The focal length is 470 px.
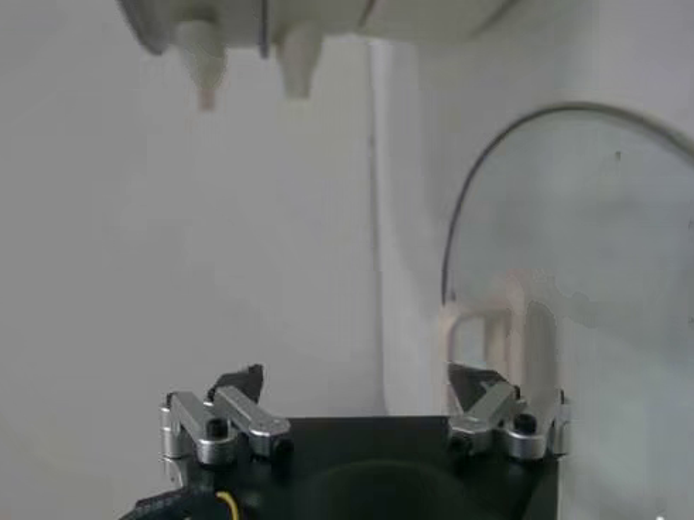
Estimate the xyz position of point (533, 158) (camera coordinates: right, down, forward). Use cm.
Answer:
(10.9, -5.9, 27.5)

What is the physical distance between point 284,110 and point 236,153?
0.260ft

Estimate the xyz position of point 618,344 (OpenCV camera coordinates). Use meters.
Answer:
(0.129, 0.040, 0.223)

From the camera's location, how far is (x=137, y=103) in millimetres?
540

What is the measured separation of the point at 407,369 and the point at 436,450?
385mm

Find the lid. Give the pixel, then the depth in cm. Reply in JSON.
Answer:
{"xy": [625, 298], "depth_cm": 21.7}

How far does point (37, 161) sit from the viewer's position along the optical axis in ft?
1.734

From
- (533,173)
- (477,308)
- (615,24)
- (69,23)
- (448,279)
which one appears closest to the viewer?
(615,24)

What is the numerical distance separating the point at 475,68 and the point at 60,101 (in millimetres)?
466

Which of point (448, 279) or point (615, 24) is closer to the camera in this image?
point (615, 24)

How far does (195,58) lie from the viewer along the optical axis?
0.257m

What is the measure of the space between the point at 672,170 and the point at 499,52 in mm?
151

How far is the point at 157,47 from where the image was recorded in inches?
10.64

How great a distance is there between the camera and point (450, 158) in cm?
38.5

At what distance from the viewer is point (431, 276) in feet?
1.448

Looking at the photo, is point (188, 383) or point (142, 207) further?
point (188, 383)

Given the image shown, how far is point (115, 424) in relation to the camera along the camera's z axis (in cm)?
59.4

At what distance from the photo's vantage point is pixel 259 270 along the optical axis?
59.8 cm
